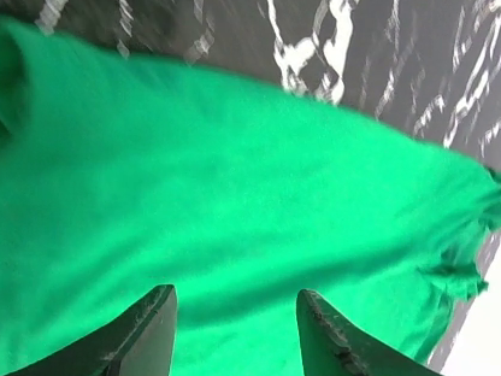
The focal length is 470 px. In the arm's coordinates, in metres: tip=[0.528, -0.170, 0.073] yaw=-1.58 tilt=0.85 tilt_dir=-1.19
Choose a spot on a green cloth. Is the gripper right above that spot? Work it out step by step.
Green cloth: pixel (117, 176)
Where the gripper would land: (134, 230)
Error right in the image: about -0.004 m
Error up in the image: about 0.025 m
Image right, in the arm's axes = (cos(yaw), sin(yaw)) = (cos(-1.58), sin(-1.58)) = (-0.009, -1.000)
Image up, in the arm's axes = (-sin(yaw), cos(yaw)) = (1.000, -0.009)
Move = error right * image right + error up * image up = -0.004 * (-0.009, -1.000) + 0.025 * (1.000, -0.009) = (0.025, 0.004) m
New position = tip + move = (0.528, -0.170) + (0.025, 0.004) = (0.553, -0.166) m
Distance to move = sqrt(0.025^2 + 0.004^2) = 0.025 m
Lined up (within 0.02 m)? 0.025 >= 0.02, so no
